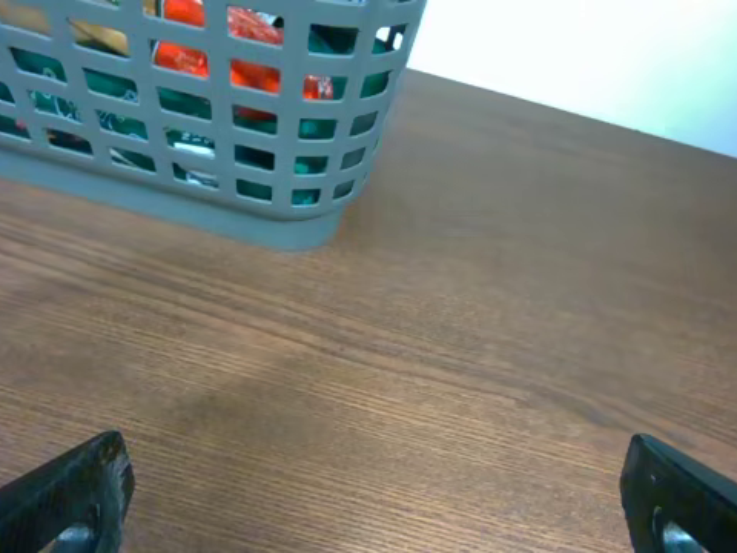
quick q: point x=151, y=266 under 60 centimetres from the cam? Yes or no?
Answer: yes
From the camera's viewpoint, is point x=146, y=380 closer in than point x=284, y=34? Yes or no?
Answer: no
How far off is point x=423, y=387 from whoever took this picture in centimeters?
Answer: about 27.3 centimetres
